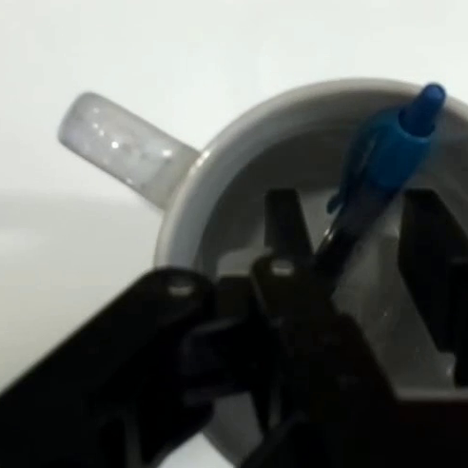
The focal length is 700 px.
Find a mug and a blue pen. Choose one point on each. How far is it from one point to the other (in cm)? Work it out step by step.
Mug: pixel (279, 149), depth ≈ 15.8 cm
Blue pen: pixel (389, 149), depth ≈ 14.3 cm
Gap across the image ≈ 2.2 cm
Depth gap = 15.8 - 14.3 = 1.5 cm
Straight-line distance = √(gap across the image² + depth gap²) = √(2.2² + 1.5²) = 2.7 cm
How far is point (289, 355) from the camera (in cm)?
9.5
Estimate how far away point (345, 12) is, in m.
0.269
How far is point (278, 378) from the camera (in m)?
0.100
